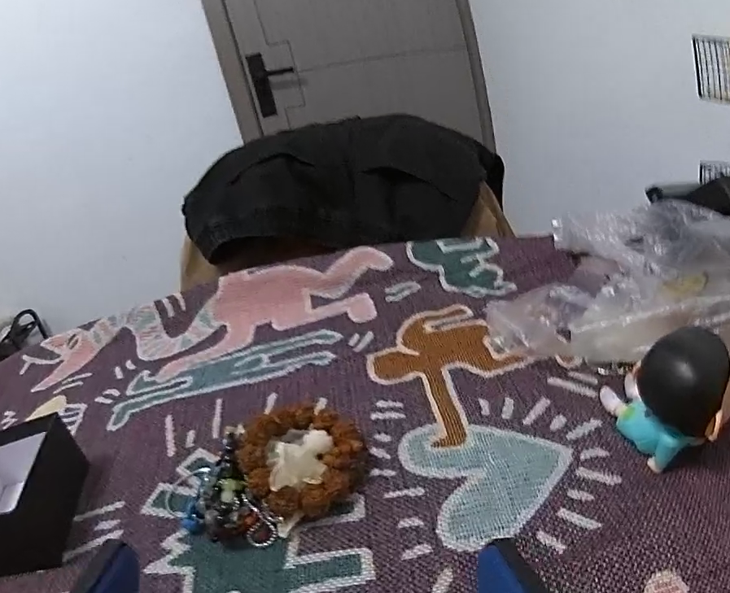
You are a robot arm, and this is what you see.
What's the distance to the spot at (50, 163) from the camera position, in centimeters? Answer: 155.5 centimeters, roughly.
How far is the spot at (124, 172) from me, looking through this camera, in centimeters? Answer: I'd estimate 163.6 centimeters.
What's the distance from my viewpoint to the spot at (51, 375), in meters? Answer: Approximately 0.535 meters.
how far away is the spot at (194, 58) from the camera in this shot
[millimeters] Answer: Estimated at 1536 millimeters.
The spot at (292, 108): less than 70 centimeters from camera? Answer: No
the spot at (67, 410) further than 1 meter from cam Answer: No
